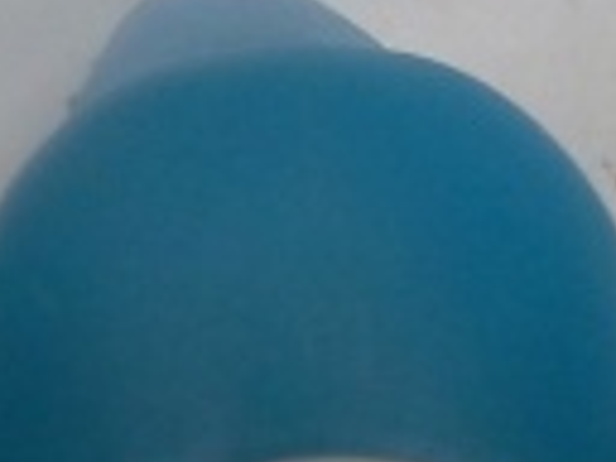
The distance between the lens and the spot at pixel (603, 170) is 9 inches.
The spot at pixel (64, 64) and the spot at pixel (599, 161) are 4 inches apart.
From the viewpoint of this photo, the spot at pixel (7, 36) is 8 inches away.
The real-world distance between the spot at pixel (560, 98) and the spot at pixel (7, 36) is approximately 4 inches.
The camera is separated from the spot at pixel (560, 98) by 9 inches.
The estimated depth of the spot at pixel (599, 161) from the camera is 9 inches.
The real-world distance between the spot at pixel (55, 50) and the spot at pixel (603, 170) is approximately 4 inches.
